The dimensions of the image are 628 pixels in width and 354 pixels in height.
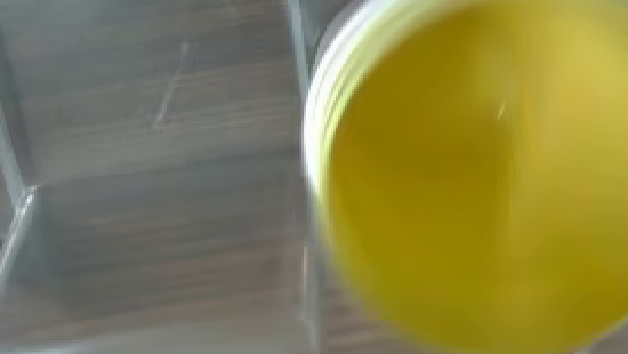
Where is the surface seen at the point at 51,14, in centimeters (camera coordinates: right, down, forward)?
(-8.5, -5.3, 24.5)

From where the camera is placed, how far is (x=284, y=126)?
0.863ft

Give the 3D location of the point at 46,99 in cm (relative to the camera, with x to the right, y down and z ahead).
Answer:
(-8.9, -2.6, 25.5)

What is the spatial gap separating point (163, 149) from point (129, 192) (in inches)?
0.81

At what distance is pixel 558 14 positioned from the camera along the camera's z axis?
0.422 feet

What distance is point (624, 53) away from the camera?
0.131 m

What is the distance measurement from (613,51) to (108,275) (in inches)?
8.09

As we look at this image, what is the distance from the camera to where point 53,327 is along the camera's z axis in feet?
0.938

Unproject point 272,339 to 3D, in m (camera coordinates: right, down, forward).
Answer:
(-0.015, 0.063, 0.294)

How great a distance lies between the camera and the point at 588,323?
0.478ft

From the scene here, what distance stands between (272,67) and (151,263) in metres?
0.086

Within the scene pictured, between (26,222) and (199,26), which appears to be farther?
(26,222)

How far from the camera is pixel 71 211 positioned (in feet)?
0.887

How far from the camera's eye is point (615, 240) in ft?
0.470

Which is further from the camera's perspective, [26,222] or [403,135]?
[26,222]

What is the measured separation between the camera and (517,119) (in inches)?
5.50

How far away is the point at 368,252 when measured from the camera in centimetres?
14.2

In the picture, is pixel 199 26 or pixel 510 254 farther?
pixel 199 26

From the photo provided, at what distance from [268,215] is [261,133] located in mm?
32

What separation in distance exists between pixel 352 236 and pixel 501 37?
46 mm

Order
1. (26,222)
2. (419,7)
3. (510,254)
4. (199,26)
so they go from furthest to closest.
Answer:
1. (26,222)
2. (199,26)
3. (510,254)
4. (419,7)

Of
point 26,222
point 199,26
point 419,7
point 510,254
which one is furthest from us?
point 26,222
